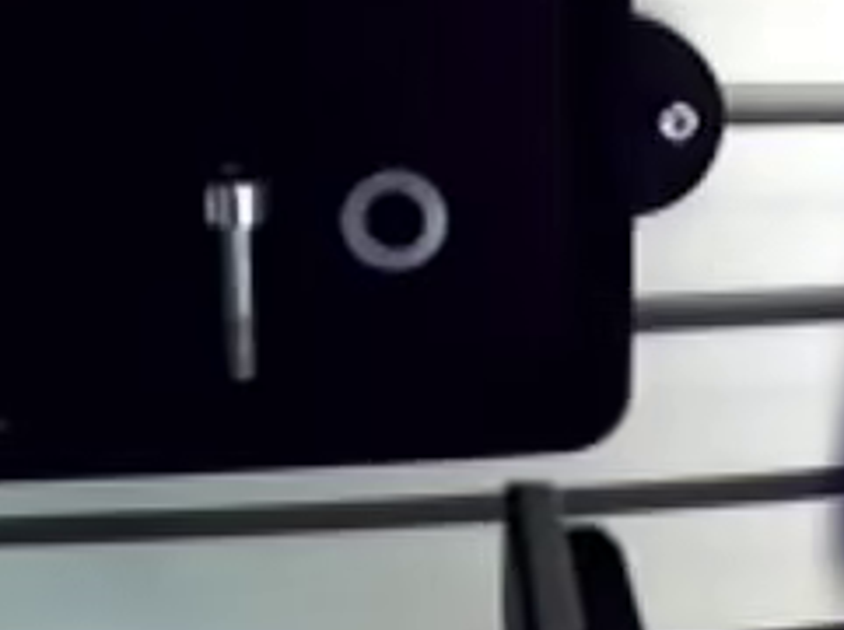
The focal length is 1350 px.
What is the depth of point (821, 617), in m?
0.353
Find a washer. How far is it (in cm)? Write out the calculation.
Location: (390, 257)
Edge pixels: (341, 220), (446, 220)
Apparent size = 446 - 341 = 105 px
Actual size ~ 2.3 cm
Distance = focal length * actual size / apparent size = 1350 * 2.3 / 105 = 29.6 cm
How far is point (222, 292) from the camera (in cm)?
29.9
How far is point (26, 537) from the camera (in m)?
0.339
